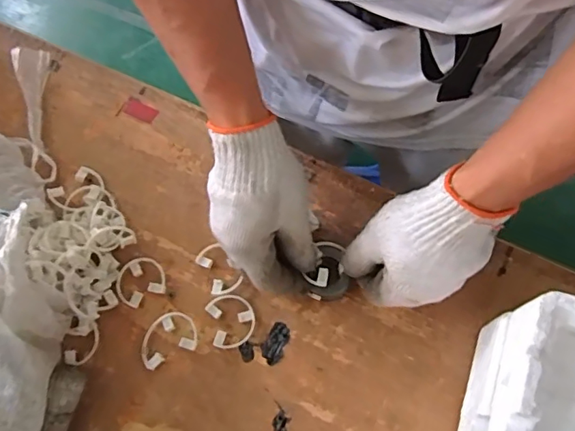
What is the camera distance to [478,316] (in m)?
0.456

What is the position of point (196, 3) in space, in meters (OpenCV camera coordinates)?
(-0.060, -0.140, 0.350)

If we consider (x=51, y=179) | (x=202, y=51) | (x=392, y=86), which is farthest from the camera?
(x=51, y=179)

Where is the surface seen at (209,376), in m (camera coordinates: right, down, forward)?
(-0.065, 0.137, 0.449)

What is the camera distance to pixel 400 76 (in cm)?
38.7

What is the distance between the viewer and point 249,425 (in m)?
0.433

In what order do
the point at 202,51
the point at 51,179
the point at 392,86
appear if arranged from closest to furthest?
the point at 202,51, the point at 392,86, the point at 51,179

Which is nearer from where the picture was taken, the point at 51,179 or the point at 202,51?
the point at 202,51

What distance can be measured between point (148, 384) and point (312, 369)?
14.1 centimetres

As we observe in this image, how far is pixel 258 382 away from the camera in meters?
0.446

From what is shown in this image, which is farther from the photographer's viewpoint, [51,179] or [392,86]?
[51,179]

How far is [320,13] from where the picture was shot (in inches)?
14.06

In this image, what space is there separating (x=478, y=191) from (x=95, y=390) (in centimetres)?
35.2

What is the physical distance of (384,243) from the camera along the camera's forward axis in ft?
1.269

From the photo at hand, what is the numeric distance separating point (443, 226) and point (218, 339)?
216 mm

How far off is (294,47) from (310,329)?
23.8cm

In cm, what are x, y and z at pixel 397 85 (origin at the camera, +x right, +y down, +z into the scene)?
(8.4, -9.8, 39.4)

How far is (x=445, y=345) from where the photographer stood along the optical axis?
0.452m

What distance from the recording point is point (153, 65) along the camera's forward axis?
1.495m

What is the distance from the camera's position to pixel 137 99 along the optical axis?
21.89 inches

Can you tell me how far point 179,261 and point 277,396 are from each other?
0.494 feet

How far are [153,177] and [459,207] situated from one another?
1.000ft
